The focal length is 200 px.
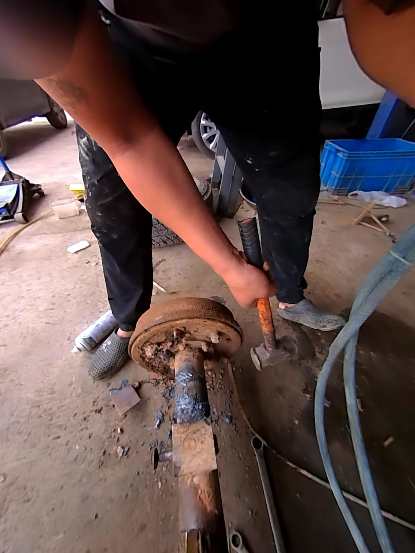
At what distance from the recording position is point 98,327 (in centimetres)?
73.8

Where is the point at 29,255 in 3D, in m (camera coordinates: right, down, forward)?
(-1.015, -0.120, 1.149)

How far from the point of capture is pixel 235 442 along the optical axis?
54.3 centimetres

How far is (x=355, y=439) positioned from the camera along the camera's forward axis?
369mm

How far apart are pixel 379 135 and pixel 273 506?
237.4 cm

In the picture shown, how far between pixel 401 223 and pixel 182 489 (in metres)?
1.90

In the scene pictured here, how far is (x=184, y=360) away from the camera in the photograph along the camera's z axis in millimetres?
515

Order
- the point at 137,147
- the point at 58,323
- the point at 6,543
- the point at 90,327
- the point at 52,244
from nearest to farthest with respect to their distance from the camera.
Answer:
the point at 137,147
the point at 6,543
the point at 90,327
the point at 58,323
the point at 52,244

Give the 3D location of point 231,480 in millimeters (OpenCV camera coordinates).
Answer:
(59, 495, 491)

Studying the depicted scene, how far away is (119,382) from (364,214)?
61.48 inches

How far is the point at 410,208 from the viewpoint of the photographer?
4.563 ft

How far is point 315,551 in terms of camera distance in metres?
0.41

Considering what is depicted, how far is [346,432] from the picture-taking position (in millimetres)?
535

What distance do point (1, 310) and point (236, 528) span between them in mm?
1117

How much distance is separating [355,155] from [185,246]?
1.42m

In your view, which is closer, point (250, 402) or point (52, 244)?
point (250, 402)

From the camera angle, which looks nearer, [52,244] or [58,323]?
[58,323]

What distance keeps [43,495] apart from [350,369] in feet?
2.42

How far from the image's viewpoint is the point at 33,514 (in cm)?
45.3

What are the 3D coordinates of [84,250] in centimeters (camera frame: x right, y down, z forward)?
(-71.2, -14.8, 116.5)

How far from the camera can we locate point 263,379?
2.147ft

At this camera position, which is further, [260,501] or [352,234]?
[352,234]

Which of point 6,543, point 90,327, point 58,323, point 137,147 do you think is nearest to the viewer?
point 137,147
